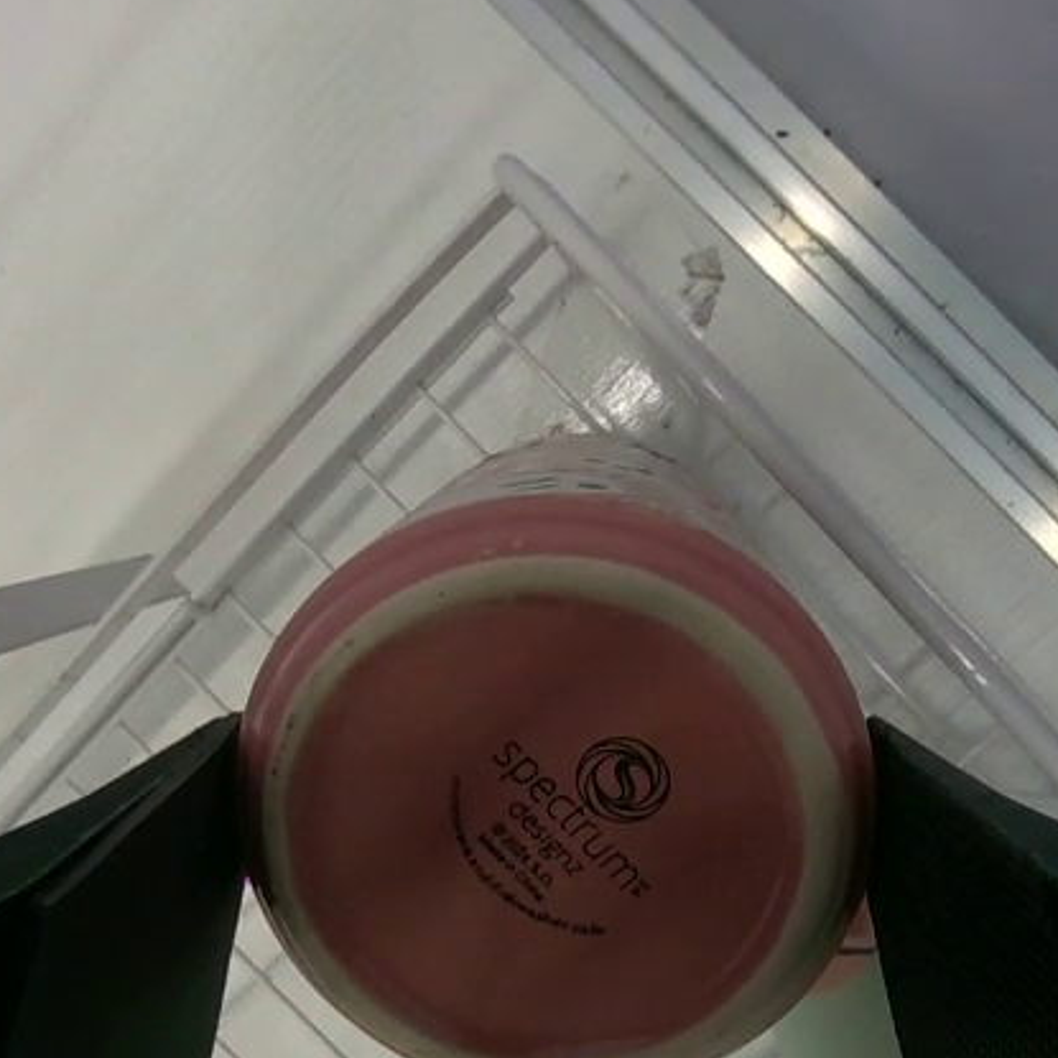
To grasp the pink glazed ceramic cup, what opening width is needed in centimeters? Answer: 7.6 centimetres
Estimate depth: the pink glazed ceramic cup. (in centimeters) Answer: 11.6 centimetres
